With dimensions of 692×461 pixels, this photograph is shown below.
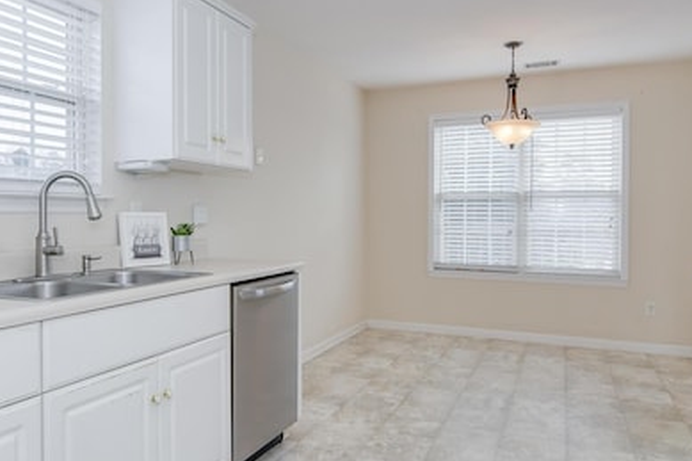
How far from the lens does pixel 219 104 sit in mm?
2762

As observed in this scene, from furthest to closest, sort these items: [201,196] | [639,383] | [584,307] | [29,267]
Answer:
[584,307]
[639,383]
[201,196]
[29,267]

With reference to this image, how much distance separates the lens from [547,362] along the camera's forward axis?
474 cm

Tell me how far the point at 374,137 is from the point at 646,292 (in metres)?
2.69

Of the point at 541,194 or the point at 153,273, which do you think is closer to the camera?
the point at 153,273

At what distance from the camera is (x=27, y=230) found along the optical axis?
214cm

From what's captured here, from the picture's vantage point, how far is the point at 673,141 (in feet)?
16.6

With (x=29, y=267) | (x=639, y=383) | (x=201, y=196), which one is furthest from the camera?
(x=639, y=383)

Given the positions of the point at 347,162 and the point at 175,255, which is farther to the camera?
the point at 347,162

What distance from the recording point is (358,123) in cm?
570

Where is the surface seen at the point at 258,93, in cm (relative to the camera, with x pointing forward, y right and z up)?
(392, -59, 93)

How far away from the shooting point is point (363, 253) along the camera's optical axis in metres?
5.89

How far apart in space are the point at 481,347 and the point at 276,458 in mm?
2789

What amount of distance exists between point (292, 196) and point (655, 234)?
3015 mm

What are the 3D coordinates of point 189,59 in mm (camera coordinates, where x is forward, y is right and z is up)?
(2526, -694, 756)

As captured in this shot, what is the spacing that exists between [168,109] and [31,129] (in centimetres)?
55

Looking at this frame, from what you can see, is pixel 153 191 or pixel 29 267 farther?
pixel 153 191

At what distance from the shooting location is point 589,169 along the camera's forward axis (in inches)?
208

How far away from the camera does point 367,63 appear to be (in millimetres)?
4854

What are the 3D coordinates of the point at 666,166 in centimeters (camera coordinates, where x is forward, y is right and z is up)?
(508, 257, 53)

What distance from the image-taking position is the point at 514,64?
499 centimetres

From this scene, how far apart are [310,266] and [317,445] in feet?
6.52

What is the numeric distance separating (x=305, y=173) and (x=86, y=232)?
2.39 meters
